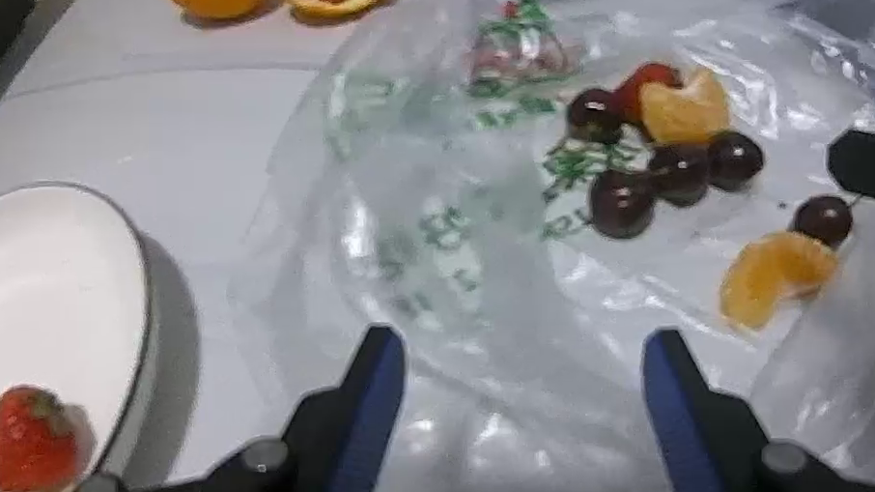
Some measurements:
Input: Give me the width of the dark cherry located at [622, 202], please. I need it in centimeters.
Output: 2.7 centimeters
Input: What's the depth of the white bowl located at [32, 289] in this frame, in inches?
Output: 7.8 inches
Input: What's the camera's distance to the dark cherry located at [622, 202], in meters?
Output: 0.233 meters
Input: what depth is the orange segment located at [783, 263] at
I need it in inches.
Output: 8.5 inches
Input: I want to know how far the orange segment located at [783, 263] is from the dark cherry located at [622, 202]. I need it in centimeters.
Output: 6.9 centimeters
